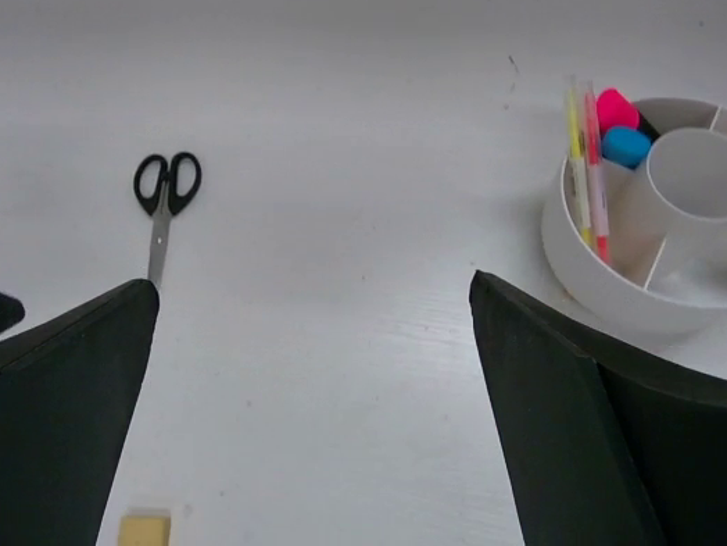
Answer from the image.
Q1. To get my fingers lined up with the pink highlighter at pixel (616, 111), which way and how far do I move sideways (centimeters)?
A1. Right by 19.0 centimeters

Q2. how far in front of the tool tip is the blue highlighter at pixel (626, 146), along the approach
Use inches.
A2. 6.6 inches

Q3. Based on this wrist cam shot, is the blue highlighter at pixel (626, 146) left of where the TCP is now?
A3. No

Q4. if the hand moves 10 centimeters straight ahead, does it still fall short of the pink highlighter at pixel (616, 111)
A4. Yes

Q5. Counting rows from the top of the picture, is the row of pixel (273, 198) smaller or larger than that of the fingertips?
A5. Smaller

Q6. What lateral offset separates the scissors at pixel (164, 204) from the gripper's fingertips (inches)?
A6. Left by 5.7 inches

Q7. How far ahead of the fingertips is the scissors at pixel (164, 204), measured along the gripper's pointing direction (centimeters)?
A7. 24.5 centimeters

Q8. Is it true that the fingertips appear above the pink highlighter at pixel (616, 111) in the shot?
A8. No

